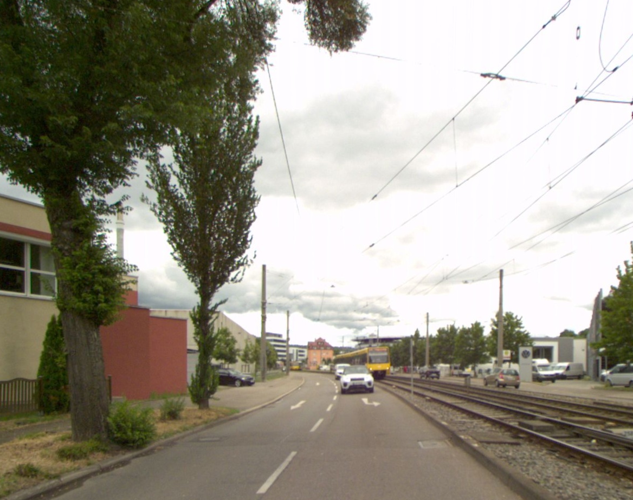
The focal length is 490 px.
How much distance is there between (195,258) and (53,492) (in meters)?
9.70

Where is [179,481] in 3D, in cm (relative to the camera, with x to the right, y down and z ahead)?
(-210, 349, 713)

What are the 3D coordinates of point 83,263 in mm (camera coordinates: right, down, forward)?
(-3995, 324, 9183)

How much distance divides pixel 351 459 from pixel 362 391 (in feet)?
72.5

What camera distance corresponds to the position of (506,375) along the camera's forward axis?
111 ft

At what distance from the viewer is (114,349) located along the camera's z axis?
19.8 metres

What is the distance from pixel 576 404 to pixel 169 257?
16073 millimetres

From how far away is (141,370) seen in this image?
2064 centimetres

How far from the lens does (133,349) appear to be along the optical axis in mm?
20506

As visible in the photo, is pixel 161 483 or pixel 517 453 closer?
pixel 161 483

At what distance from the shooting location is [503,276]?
4764 centimetres

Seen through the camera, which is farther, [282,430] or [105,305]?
[282,430]

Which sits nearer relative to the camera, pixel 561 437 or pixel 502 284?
pixel 561 437

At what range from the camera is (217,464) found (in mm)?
8430

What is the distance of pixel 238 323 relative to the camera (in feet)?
224

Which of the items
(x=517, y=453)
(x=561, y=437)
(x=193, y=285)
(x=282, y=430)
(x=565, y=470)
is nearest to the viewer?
(x=565, y=470)

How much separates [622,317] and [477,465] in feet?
95.9

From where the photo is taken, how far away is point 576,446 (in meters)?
9.21

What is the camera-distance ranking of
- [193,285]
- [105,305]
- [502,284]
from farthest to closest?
[502,284] → [193,285] → [105,305]

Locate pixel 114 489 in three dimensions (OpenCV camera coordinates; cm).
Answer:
(-300, 352, 700)

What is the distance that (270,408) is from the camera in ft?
68.6

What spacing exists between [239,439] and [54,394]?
249 inches

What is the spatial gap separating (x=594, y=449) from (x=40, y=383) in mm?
14377
